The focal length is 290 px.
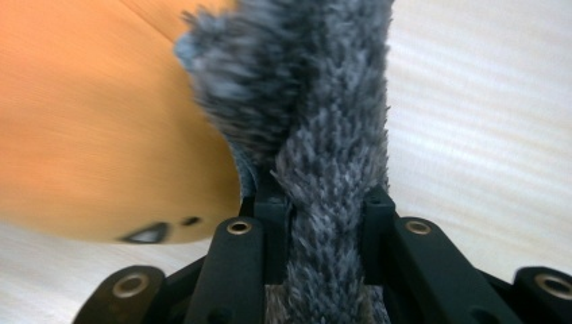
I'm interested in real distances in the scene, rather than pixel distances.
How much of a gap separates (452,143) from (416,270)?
146mm

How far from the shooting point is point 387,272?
72 mm

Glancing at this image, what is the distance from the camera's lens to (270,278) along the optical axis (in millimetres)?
76

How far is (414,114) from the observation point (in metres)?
0.18

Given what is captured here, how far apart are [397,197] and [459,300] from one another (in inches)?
4.83

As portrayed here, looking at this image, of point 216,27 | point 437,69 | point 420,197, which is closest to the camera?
point 216,27

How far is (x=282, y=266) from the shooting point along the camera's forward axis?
0.08 meters

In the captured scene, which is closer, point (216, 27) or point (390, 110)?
point (216, 27)

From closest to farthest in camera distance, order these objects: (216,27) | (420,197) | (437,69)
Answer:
(216,27), (420,197), (437,69)

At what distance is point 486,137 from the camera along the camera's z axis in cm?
17.9

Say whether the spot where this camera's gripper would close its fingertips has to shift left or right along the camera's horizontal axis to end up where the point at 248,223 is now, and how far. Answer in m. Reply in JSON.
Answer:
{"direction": "left", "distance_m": 0.018}

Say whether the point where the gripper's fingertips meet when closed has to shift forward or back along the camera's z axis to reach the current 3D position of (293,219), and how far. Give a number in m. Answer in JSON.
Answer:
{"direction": "back", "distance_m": 0.035}

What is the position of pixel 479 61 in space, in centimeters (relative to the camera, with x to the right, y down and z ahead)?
(13.1, -6.8, 19.5)

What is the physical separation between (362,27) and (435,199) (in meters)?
0.13

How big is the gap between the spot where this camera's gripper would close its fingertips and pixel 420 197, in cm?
8.8

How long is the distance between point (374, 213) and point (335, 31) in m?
0.04

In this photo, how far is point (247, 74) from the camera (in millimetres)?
70

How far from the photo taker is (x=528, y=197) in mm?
169

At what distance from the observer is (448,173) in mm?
171

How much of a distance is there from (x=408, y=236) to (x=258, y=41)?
2.25 inches

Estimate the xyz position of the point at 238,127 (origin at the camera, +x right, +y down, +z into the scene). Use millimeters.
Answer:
(-13, -9, 79)

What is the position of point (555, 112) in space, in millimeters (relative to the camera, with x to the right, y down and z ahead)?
(173, -32, 186)

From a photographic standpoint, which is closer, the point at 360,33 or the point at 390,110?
the point at 360,33

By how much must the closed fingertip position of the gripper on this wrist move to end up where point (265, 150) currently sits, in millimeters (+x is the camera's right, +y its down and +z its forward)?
(-15, -12, -29)

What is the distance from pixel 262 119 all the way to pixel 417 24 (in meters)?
0.18

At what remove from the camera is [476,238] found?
0.16 metres
